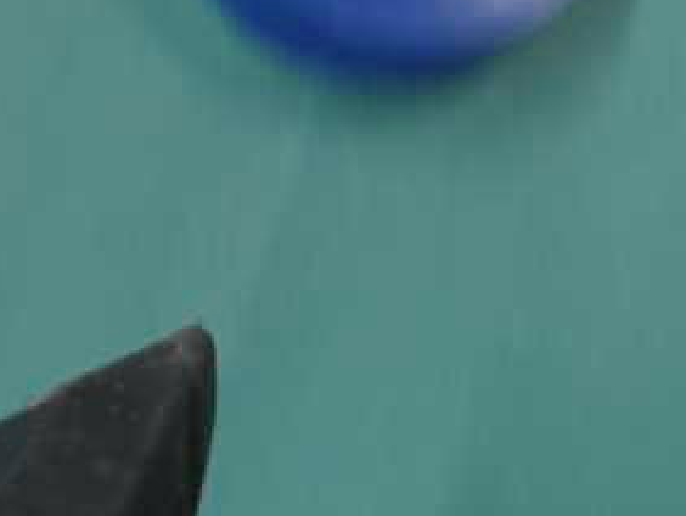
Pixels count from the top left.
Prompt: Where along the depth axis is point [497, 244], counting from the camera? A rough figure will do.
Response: 264 mm.

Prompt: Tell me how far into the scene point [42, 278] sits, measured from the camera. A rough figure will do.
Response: 242 mm.

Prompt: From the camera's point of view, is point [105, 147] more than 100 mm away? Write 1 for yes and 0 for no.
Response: 1

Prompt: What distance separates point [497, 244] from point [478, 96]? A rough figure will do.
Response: 26 mm.

